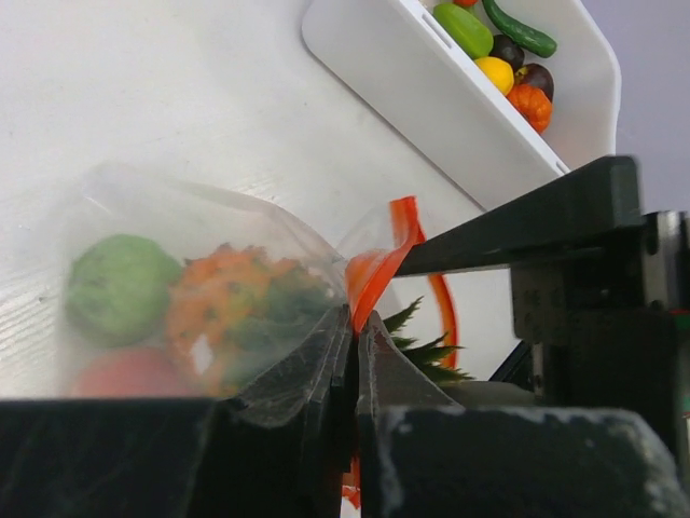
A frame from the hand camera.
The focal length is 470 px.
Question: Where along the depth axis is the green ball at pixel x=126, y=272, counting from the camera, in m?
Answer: 0.331 m

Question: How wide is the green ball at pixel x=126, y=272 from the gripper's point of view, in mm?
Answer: 68 mm

